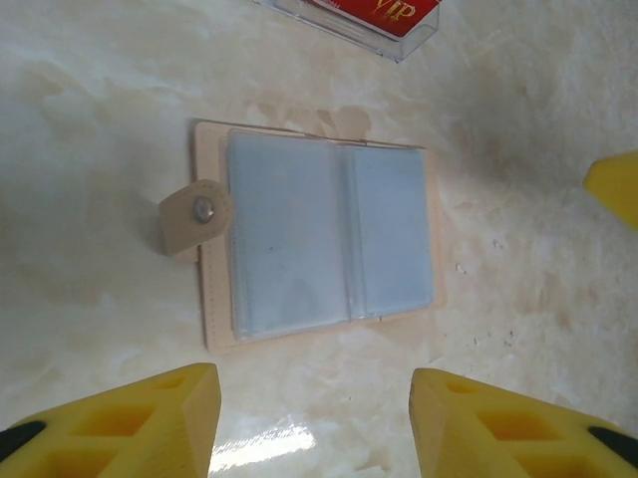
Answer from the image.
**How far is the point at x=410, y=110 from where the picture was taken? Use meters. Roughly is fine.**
0.26 meters

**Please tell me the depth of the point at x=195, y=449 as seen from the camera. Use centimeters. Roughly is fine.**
8 centimeters

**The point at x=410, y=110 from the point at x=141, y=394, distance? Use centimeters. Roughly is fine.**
24 centimeters

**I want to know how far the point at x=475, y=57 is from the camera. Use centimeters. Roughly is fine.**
31 centimeters

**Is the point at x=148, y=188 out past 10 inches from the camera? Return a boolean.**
false

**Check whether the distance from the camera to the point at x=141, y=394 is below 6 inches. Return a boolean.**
true

